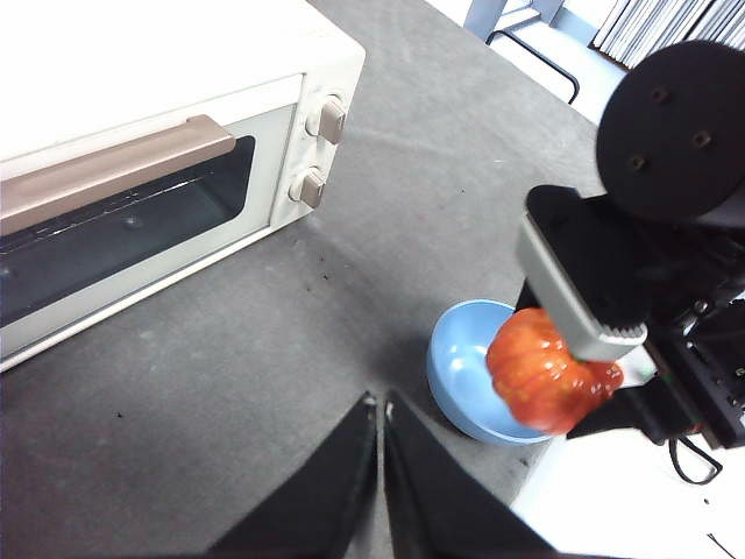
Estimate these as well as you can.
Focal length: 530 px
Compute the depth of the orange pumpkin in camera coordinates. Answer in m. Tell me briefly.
About 0.267 meters from the camera.
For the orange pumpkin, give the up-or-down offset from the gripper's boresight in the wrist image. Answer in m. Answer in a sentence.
Go 0.073 meters down.
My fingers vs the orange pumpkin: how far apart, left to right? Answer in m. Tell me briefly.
Something like 0.085 meters right.
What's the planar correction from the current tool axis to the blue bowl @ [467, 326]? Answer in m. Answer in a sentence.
It's 0.082 meters right and 0.147 meters down in the gripper's frame.
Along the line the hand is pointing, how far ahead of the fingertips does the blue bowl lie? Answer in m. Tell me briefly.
Approx. 0.343 meters.
